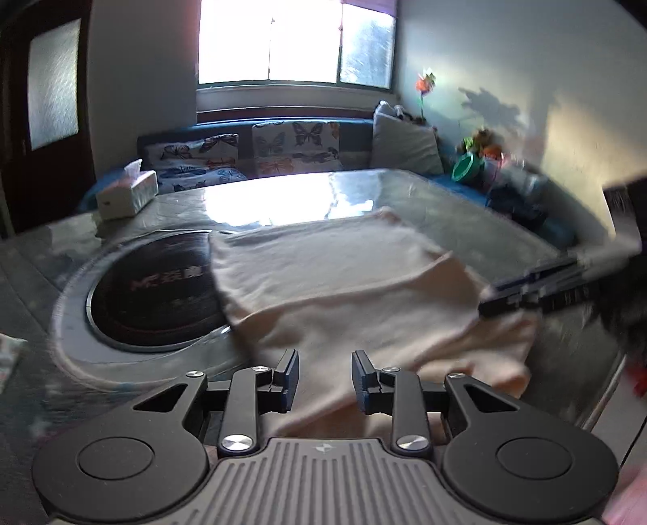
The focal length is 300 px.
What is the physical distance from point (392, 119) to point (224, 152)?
1300 mm

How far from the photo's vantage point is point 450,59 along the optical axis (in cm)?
197.0

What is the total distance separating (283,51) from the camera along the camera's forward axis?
7.245ft

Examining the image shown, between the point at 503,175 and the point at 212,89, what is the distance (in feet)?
7.836

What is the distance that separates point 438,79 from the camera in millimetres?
2193

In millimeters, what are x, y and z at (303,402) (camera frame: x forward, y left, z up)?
(171, 14, -73)

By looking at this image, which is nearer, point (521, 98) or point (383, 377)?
point (383, 377)

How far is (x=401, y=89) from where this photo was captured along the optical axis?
8.753 feet

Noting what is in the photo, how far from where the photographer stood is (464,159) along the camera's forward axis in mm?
1936

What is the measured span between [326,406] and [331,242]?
0.254 m

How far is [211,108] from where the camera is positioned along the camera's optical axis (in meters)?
2.129

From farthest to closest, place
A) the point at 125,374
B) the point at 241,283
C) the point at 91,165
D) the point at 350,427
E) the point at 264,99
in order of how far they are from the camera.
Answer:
1. the point at 264,99
2. the point at 91,165
3. the point at 241,283
4. the point at 125,374
5. the point at 350,427

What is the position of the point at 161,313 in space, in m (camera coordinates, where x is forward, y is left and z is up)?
(0.267, 0.165, -0.030)

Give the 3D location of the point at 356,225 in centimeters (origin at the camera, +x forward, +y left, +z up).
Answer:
(43.1, -4.3, 8.3)

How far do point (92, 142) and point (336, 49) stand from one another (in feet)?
7.923

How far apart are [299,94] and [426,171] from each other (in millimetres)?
1379

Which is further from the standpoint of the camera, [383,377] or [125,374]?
[125,374]

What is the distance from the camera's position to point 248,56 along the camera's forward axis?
211.8cm

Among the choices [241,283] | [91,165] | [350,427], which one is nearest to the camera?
[350,427]

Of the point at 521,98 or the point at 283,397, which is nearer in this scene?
the point at 283,397

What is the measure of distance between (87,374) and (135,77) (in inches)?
82.49

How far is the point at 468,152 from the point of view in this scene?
1902 mm

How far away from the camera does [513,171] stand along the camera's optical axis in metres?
1.596
